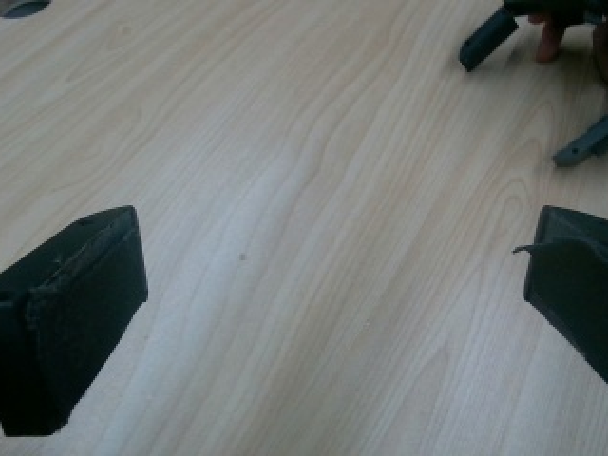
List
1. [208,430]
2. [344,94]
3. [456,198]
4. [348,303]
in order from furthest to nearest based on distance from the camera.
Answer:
1. [344,94]
2. [456,198]
3. [348,303]
4. [208,430]

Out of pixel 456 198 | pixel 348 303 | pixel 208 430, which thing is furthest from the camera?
pixel 456 198

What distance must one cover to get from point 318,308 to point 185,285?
71 mm

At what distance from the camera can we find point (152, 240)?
0.229m

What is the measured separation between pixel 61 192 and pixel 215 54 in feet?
0.477

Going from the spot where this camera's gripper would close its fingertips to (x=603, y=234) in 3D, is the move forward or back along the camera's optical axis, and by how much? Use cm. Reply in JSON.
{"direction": "back", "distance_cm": 3.5}

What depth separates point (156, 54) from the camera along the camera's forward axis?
30.2cm

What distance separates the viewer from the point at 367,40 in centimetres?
31.3

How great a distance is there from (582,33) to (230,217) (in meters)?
0.311

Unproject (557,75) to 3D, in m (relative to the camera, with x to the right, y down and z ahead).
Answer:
(0.185, -0.112, 0.298)

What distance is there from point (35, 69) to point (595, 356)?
0.356 m

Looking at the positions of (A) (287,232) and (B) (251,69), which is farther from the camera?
(B) (251,69)

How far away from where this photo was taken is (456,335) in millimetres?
205

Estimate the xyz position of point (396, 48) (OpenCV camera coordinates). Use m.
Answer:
(0.069, -0.135, 0.309)

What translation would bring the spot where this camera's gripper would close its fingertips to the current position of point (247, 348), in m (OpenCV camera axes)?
(-0.038, 0.057, 0.090)

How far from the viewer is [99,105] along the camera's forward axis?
277 millimetres

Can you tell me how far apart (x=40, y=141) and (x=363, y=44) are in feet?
0.767

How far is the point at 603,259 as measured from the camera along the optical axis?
71 millimetres

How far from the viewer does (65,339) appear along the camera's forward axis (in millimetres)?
64

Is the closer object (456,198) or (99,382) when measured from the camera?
(99,382)

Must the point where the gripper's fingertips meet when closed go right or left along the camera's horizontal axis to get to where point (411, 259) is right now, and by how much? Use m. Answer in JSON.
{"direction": "right", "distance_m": 0.048}

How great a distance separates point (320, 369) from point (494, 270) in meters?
0.109

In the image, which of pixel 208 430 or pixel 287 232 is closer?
pixel 208 430

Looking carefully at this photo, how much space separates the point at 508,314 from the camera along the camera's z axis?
0.692 ft

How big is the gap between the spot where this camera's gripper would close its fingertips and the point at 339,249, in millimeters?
117

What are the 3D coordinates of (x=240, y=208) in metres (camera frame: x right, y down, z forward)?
(-0.037, -0.012, 0.240)

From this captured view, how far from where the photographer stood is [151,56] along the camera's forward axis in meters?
0.301
